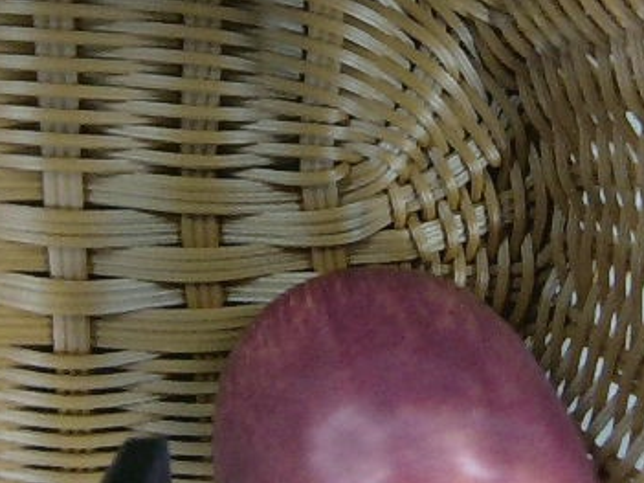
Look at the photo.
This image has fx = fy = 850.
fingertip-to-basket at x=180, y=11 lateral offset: left by 0.052 metres
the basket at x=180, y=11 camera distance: 0.191 metres
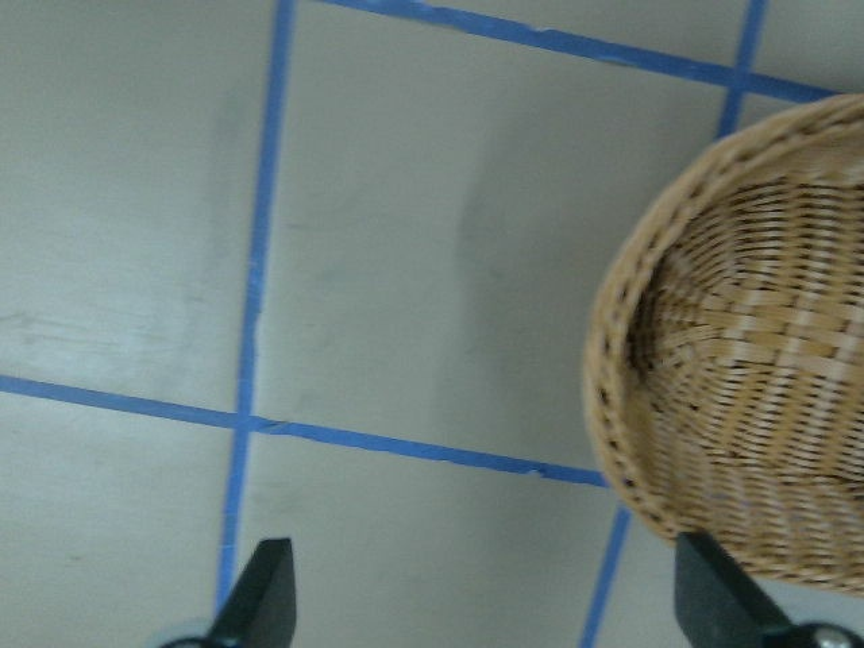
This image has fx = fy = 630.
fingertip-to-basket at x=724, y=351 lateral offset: right by 0.150 metres
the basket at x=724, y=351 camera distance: 0.352 metres
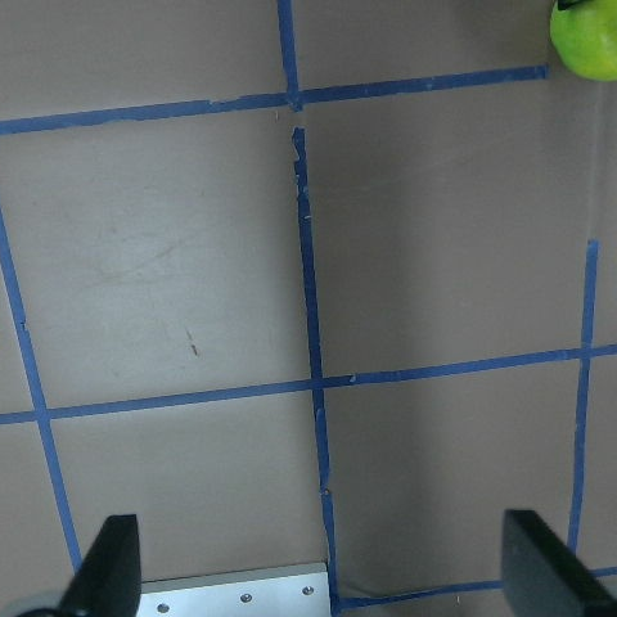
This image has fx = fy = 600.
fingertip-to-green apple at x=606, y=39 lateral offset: right by 0.206 metres
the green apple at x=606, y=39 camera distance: 0.389 metres
